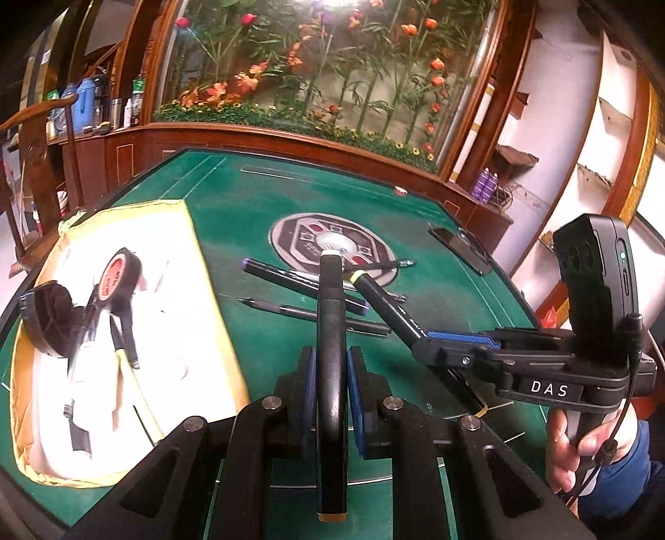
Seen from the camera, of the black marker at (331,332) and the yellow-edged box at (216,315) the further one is the yellow-edged box.
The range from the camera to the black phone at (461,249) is 507 millimeters.
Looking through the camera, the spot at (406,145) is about 1309 millimeters away.
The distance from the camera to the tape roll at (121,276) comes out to 163 millimeters.
